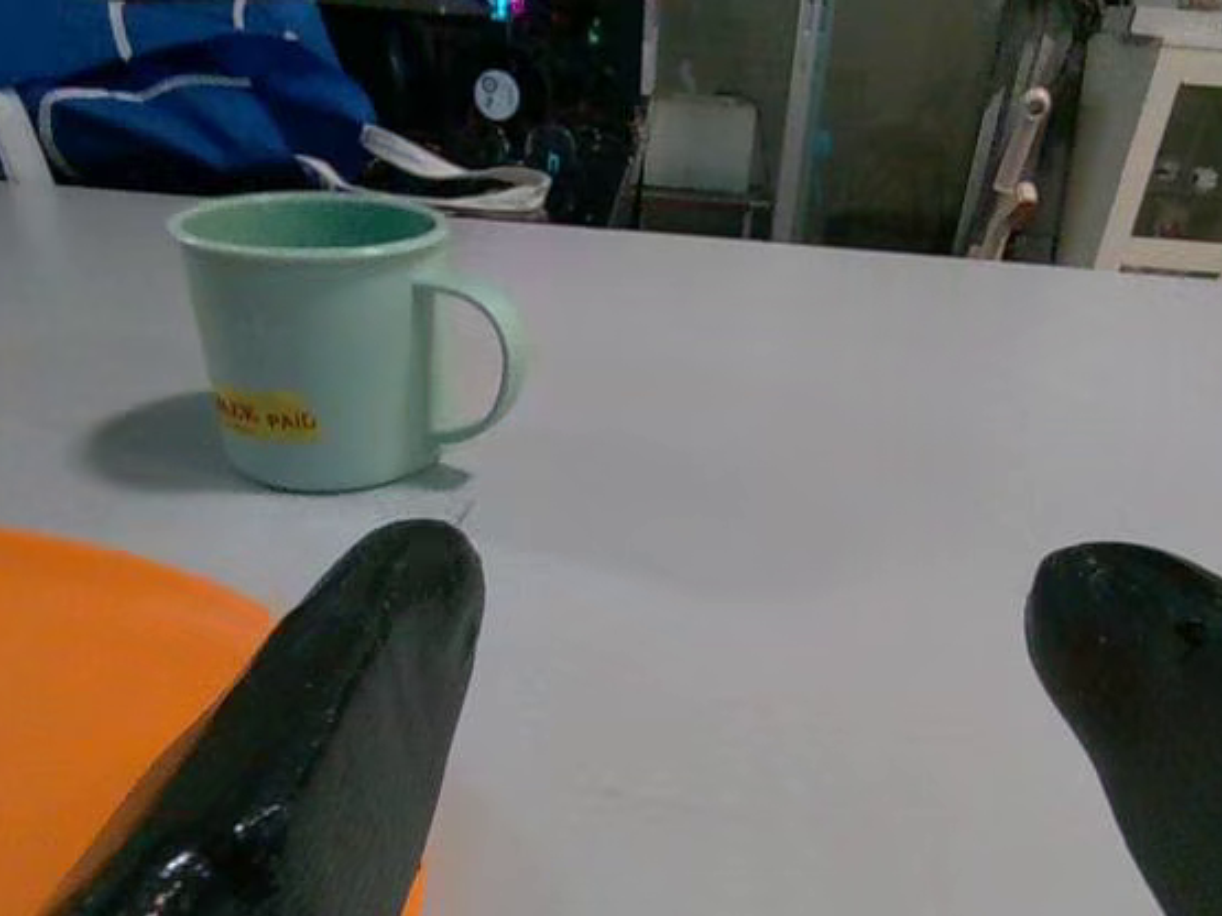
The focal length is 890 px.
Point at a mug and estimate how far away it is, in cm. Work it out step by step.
Location: (311, 285)
Endpoints: (207, 365), (495, 292)
Size in the image = √((495 − 207)² + (365 − 292)²) = 297 px
Real size ≈ 9.2 cm
Depth = focal length × real size / size in the image = 890 × 9.2 / 297 = 27.6 cm
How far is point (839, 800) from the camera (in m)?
0.194
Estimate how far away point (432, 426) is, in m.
0.302
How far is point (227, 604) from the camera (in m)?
0.224
